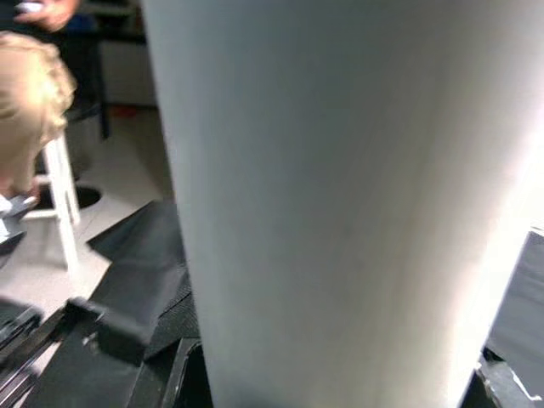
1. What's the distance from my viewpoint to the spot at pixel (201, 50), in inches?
1.6 inches
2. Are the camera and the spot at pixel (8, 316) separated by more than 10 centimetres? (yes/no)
yes
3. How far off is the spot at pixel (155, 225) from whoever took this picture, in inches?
16.3 inches
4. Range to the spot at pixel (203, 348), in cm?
6.3 centimetres
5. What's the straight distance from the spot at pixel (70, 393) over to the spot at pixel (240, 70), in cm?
26.5 centimetres
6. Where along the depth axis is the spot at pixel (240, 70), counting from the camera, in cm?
3.8 centimetres
